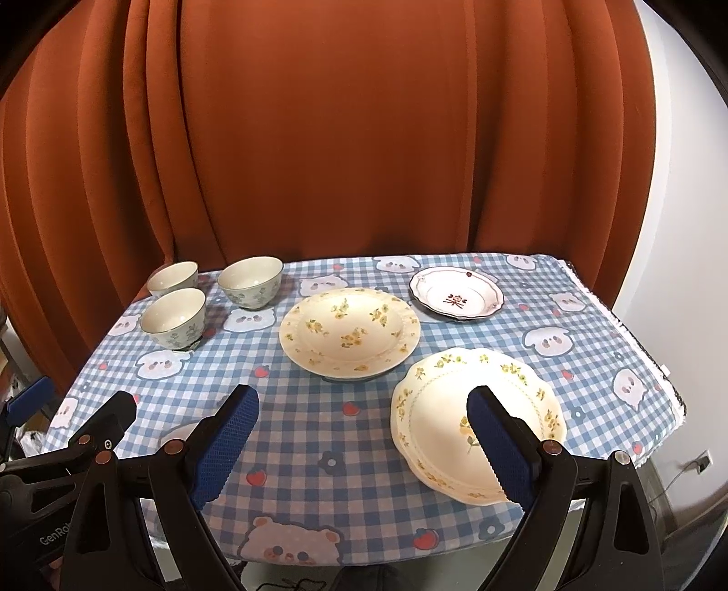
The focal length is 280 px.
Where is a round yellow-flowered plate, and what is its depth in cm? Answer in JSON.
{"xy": [352, 333], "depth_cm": 43.6}
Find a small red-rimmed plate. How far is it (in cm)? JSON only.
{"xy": [461, 294], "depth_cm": 52.2}
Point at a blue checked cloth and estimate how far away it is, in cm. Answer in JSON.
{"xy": [319, 487], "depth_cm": 24.6}
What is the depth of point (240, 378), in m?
0.366
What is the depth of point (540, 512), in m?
0.043
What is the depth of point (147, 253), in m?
0.603
